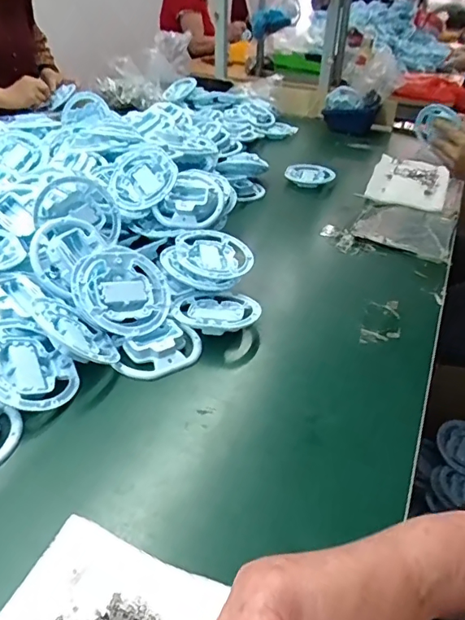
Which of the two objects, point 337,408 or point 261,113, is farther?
point 261,113

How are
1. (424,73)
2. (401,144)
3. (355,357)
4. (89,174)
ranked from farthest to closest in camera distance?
(424,73) → (401,144) → (89,174) → (355,357)

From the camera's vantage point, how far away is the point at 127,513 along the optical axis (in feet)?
1.267

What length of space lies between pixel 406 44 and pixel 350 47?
0.934 feet

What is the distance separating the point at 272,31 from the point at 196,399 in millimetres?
1704

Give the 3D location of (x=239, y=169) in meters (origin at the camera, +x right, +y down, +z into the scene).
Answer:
(0.014, -0.276, 0.962)

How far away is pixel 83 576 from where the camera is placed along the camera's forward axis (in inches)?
13.24

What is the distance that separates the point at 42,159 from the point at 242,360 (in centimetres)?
60.7

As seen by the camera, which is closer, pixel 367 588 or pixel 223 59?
pixel 367 588

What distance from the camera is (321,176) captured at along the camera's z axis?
3.230 ft

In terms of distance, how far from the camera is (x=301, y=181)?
100.3 centimetres

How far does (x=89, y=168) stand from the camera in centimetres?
77.7

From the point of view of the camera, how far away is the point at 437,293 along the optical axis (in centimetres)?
67.7

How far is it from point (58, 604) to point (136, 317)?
30.8cm

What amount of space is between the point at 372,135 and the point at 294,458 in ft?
3.358

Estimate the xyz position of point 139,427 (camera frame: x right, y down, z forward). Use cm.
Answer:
(-8.9, 11.2, 46.7)

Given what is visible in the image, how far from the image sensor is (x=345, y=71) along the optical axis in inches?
67.31

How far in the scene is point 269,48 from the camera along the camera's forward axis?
188.6 centimetres

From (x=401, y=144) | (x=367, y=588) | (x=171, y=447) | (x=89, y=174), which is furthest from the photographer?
(x=401, y=144)

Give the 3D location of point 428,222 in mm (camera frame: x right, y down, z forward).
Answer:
(334, -149, 835)

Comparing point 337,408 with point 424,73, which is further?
point 424,73

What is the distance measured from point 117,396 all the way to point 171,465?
111 millimetres

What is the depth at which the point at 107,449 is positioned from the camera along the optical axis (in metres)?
0.439
